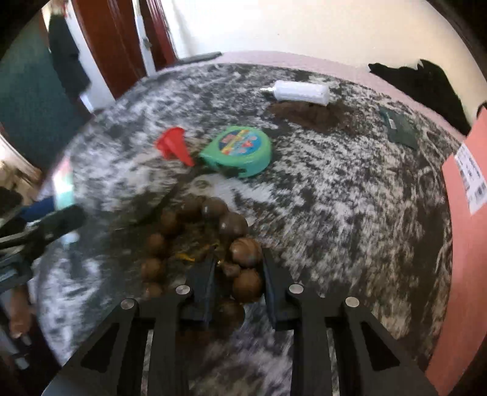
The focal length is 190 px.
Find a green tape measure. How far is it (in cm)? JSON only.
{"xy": [240, 149], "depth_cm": 15.5}
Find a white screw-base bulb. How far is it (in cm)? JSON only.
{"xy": [301, 91], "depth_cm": 19.2}
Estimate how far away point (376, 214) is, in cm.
13.1
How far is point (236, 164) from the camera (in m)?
0.15
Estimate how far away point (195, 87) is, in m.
0.29
